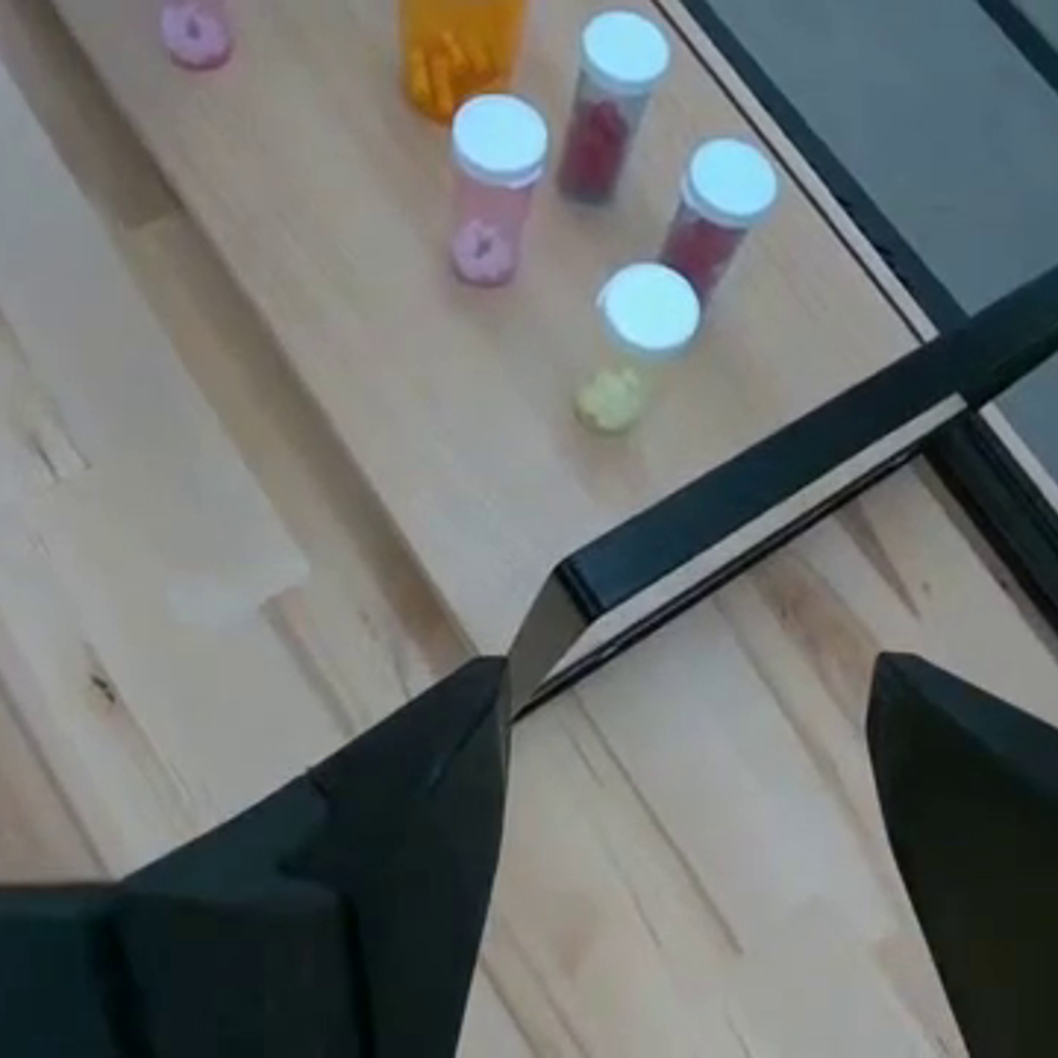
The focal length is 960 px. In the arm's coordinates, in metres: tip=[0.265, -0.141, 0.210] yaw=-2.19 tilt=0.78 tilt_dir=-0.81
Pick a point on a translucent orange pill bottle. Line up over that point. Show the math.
Translucent orange pill bottle: pixel (454, 74)
Going straight down, the gripper lands at: (518, 846)
Error right in the image ≈ -0.039 m
Error up in the image ≈ 0.240 m
Image right, in the arm's axes = (cos(yaw), sin(yaw)) = (cos(-2.19), sin(-2.19)) = (-0.580, -0.814)
Image up, in the arm's axes = (-sin(yaw), cos(yaw)) = (0.814, -0.580)
Move = error right × image right + error up × image up = -0.039 × (-0.580, -0.814) + 0.240 × (0.814, -0.580) = (0.218, -0.107) m
Goal = tip + move = (0.265, -0.141) + (0.218, -0.107) = (0.483, -0.248) m
Length of the move = √(0.218² + (-0.107)²) = 0.243 m
Already lined up (within 0.02 m)? 0.243 ≥ 0.02, so no
